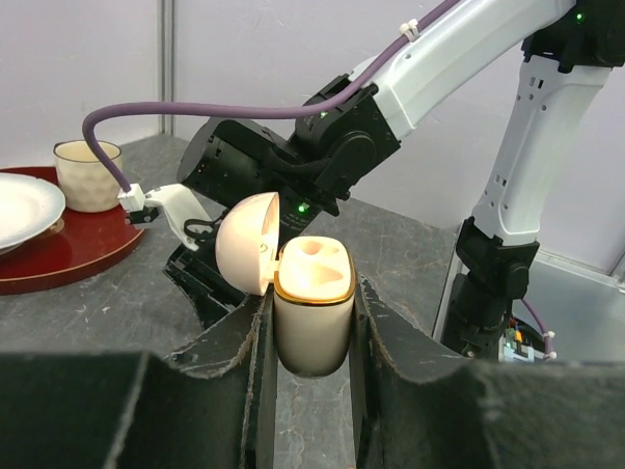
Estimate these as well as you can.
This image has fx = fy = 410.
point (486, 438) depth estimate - 3.4 cm
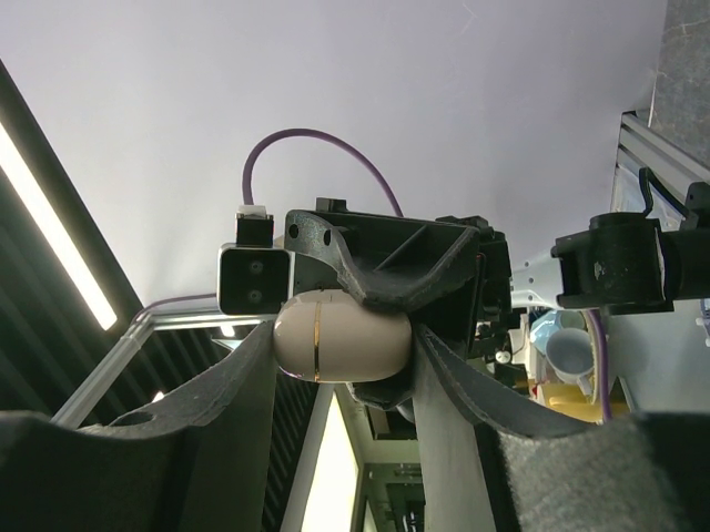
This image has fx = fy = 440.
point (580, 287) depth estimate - 37.9 cm
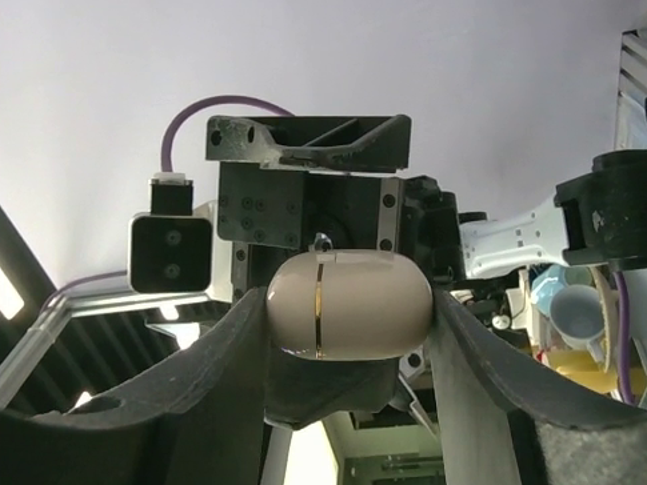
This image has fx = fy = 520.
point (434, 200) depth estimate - 37.3 cm
